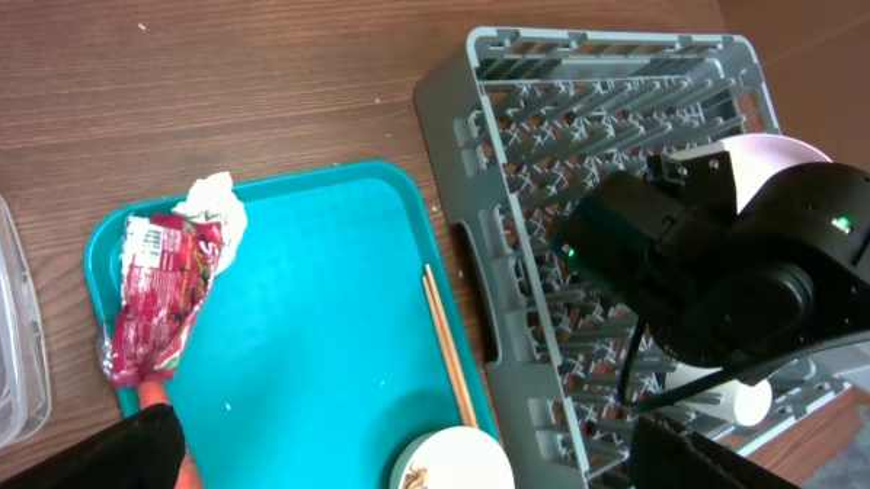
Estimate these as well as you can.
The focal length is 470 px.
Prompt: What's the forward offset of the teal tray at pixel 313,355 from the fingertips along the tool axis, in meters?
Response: About 0.281 meters along the axis.

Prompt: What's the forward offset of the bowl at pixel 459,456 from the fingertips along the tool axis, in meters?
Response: About 0.254 meters along the axis.

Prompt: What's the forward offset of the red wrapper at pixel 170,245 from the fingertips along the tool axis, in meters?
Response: About 0.267 meters along the axis.

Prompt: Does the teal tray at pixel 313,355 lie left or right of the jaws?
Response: Left.

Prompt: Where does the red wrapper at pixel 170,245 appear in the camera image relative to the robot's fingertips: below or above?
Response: The red wrapper at pixel 170,245 appears above the robot's fingertips in the camera image.

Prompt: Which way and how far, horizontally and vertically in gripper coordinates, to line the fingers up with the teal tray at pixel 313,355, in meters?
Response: The gripper should go 0.086 meters left and 0.195 meters down.

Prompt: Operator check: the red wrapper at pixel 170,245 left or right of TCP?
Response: Should be left.

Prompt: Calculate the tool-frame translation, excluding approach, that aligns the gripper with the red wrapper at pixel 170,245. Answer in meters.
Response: Move 0.186 meters left and 0.078 meters down.

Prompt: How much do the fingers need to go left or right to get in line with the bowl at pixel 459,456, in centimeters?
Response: Around 5.0 centimeters right.

